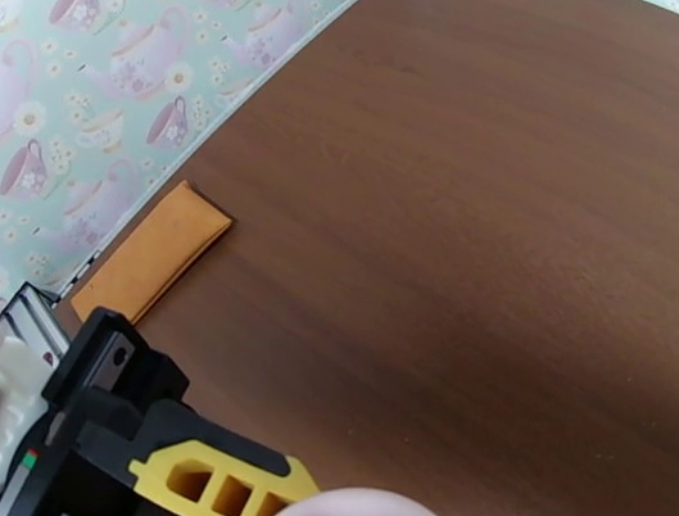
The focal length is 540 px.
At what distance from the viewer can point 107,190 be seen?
59.0 centimetres

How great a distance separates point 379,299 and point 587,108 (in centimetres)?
27.1

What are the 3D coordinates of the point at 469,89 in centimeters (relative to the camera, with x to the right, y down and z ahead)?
(12.9, -16.8, 50.8)

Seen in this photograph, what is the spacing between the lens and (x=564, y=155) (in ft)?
1.414

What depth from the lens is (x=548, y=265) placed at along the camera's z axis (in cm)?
38.3

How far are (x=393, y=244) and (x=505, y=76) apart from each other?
0.225 metres

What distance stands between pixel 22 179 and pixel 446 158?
1.421 ft

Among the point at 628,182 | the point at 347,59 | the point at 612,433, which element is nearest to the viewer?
the point at 612,433

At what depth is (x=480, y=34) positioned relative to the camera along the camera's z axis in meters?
0.550

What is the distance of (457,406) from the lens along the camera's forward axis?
0.348 metres

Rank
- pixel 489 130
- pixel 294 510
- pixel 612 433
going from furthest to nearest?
pixel 489 130 → pixel 612 433 → pixel 294 510

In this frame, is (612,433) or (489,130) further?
(489,130)

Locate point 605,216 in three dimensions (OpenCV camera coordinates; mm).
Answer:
(211, -35, 389)

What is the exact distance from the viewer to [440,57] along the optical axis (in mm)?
547

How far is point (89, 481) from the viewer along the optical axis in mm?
142

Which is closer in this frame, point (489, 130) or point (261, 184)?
point (489, 130)

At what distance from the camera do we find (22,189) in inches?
19.91

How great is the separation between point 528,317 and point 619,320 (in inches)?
2.73

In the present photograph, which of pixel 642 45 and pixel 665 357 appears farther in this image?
pixel 642 45

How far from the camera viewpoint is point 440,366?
1.207 ft

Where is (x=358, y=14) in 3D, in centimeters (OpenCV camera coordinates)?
(2.8, -31.0, 63.7)

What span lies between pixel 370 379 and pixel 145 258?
0.246 m

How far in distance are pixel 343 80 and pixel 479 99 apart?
0.508 feet
